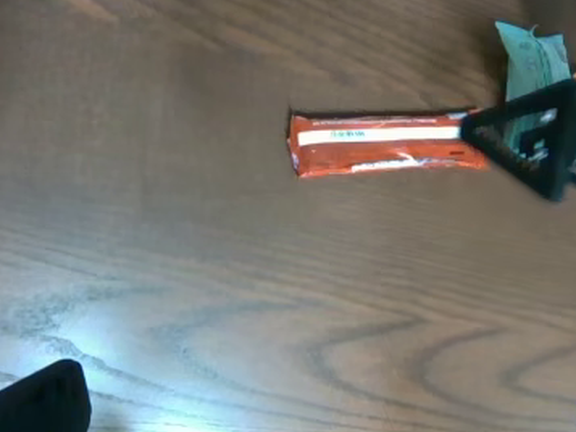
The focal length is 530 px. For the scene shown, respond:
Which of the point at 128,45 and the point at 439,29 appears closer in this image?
the point at 128,45

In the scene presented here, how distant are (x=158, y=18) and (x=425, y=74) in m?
0.219

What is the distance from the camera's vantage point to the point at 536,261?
47.2cm

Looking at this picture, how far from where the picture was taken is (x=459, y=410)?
17.96 inches

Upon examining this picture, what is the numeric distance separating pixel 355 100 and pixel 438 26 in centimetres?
10.3

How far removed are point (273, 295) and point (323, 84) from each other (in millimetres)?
172

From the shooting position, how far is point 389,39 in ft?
1.411

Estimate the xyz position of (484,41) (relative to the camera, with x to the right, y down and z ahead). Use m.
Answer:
(0.176, -0.157, 0.451)

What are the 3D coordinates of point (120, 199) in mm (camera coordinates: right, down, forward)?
(-119, -12, 385)

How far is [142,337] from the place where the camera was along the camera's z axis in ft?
1.285

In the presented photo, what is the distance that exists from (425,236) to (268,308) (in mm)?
147

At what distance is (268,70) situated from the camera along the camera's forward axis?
40.7cm

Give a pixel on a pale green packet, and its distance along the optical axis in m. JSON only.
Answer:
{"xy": [531, 58], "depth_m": 0.429}

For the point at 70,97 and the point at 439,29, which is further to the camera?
the point at 439,29

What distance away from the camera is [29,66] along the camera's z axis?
0.369 meters

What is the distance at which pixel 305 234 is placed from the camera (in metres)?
0.418

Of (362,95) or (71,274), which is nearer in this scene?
(71,274)

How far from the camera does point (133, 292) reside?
389 millimetres
